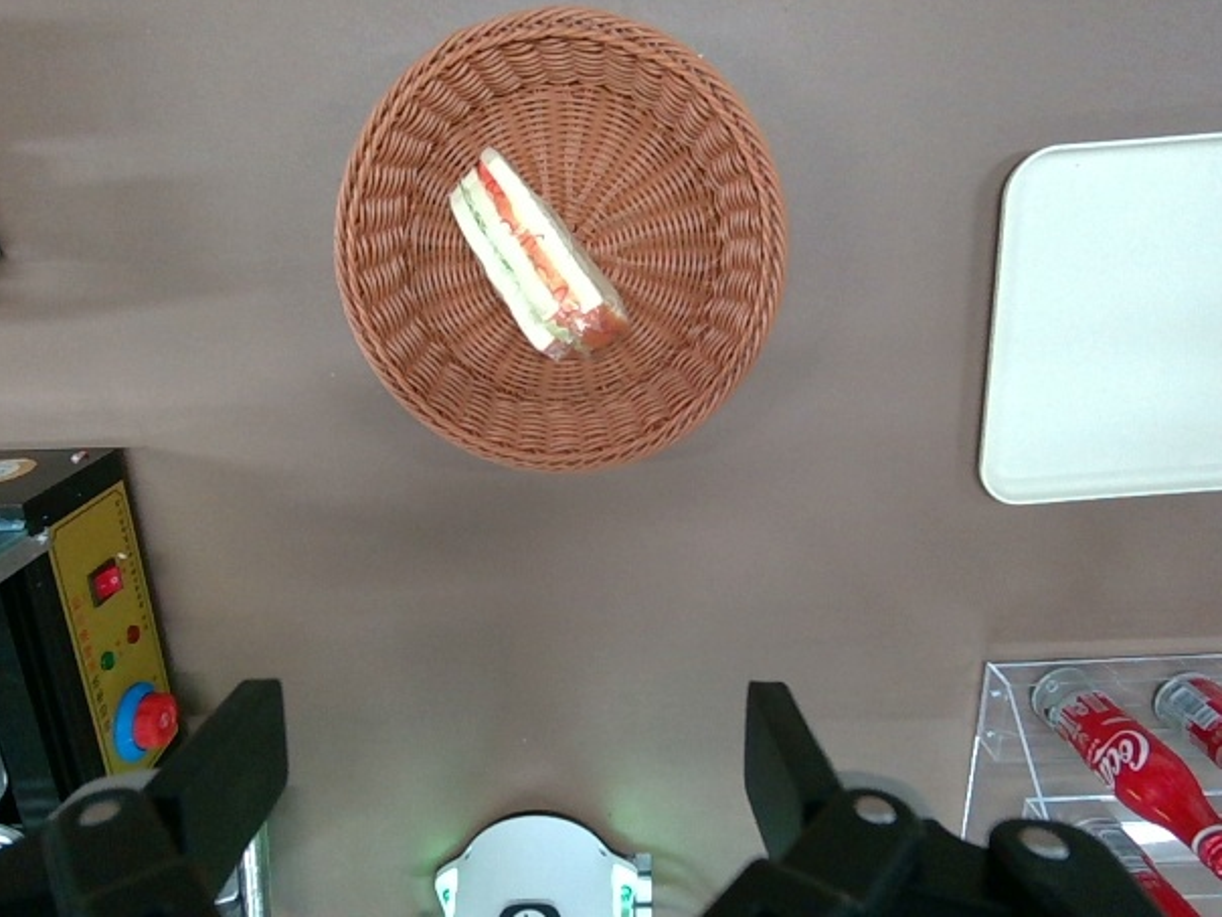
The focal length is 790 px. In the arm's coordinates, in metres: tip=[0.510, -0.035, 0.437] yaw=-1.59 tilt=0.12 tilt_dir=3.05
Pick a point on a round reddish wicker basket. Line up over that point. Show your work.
Round reddish wicker basket: pixel (607, 116)
Where the gripper would land: (565, 348)
Error right in the picture ~ 0.031 m
Error up in the picture ~ 0.159 m
Picture right, in the arm's axes = (cos(yaw), sin(yaw)) = (cos(-1.59), sin(-1.59)) = (-0.019, -1.000)
Picture up, in the arm's axes = (-sin(yaw), cos(yaw)) = (1.000, -0.019)
Move = error right * picture right + error up * picture up = 0.031 * (-0.019, -1.000) + 0.159 * (1.000, -0.019) = (0.158, -0.034) m
Goal = tip + move = (0.510, -0.035) + (0.158, -0.034) = (0.668, -0.069) m
Distance to move = sqrt(0.158**2 + (-0.034)**2) = 0.162 m
Already lined up (within 0.02 m)? 0.162 >= 0.02, so no
